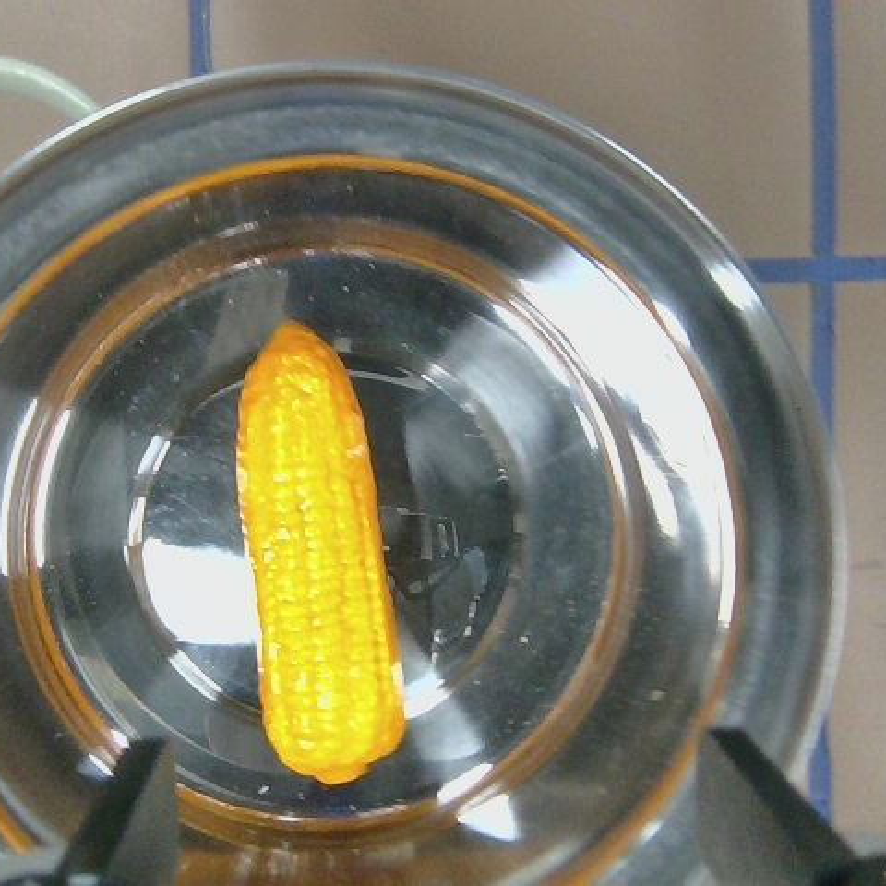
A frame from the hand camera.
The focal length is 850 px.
Along the tool axis, the corn at pixel (318, 573) sits beyond the tool tip by 0.101m.
The horizontal offset in the image from the tool tip to the corn at pixel (318, 573) is 0.027m left.
